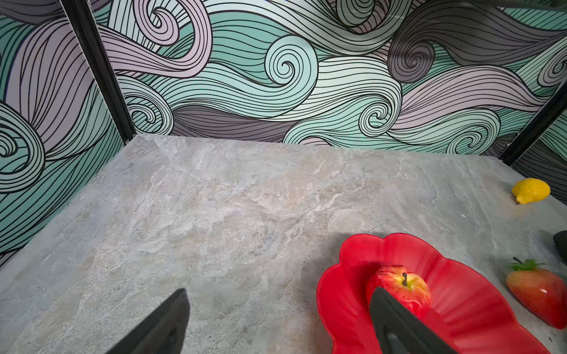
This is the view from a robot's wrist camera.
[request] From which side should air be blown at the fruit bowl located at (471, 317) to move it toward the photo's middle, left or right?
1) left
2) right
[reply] 2) right
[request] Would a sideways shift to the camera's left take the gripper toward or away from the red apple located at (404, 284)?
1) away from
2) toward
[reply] 1) away from
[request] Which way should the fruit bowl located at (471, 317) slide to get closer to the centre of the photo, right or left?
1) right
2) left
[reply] 2) left
